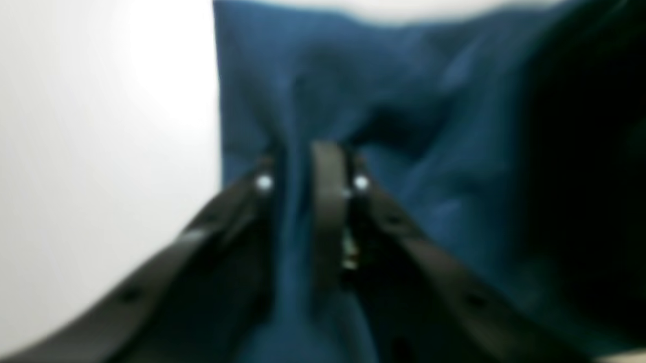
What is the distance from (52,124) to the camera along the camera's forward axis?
0.425ft

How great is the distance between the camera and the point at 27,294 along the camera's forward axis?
0.120m

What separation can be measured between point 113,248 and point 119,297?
0.083 metres

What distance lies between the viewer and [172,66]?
0.144 m

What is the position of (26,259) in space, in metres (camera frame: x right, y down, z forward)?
(-0.109, 0.029, 0.122)

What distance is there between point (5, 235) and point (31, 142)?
0.117 ft

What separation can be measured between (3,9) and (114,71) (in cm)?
4.8

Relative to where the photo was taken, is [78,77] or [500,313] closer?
[500,313]

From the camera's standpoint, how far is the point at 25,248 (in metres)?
0.122

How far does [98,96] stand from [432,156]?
5.53 inches

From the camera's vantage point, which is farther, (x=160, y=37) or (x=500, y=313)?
(x=160, y=37)

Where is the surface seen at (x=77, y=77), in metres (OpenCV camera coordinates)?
(-0.097, -0.041, 0.134)

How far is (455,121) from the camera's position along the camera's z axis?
15.7 centimetres

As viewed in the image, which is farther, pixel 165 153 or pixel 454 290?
pixel 165 153

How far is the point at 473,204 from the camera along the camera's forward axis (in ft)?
0.508

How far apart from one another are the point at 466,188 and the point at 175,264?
0.127 meters

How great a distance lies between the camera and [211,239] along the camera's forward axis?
77mm

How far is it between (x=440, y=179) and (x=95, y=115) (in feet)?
0.473

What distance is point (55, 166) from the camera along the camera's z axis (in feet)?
0.420

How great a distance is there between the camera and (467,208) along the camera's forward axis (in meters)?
0.155

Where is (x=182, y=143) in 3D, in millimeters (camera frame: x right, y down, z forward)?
(-57, -16, 141)
